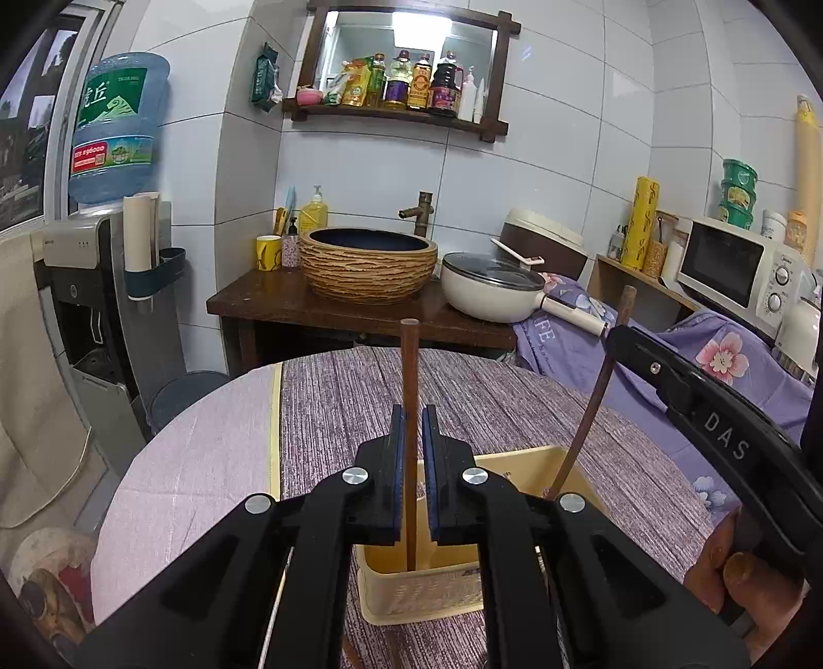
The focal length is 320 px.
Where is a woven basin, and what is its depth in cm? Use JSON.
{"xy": [364, 265], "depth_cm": 70.0}
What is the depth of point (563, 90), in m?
0.836
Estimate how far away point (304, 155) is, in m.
0.948
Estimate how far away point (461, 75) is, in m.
0.763
